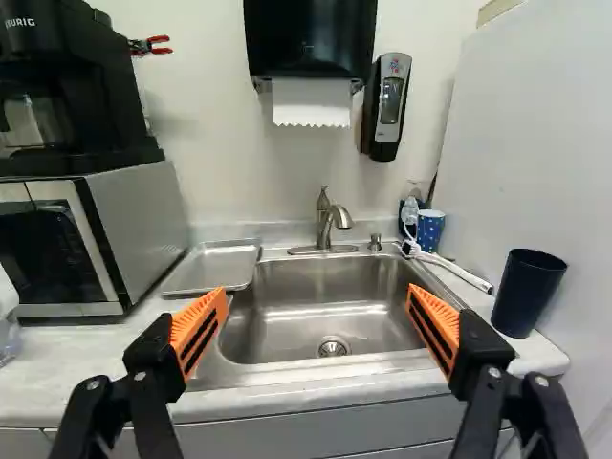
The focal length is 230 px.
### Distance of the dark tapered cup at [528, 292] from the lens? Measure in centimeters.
I'd estimate 41.6 cm.

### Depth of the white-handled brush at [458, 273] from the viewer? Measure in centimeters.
Its depth is about 66.6 cm.

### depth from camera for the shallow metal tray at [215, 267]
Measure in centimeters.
The camera is 72.5 cm from the shallow metal tray at [215, 267].

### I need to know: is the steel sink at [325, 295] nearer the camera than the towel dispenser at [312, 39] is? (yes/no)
no

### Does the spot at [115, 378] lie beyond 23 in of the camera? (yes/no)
no

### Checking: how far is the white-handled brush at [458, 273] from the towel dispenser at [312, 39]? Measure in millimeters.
It comes to 709 mm.

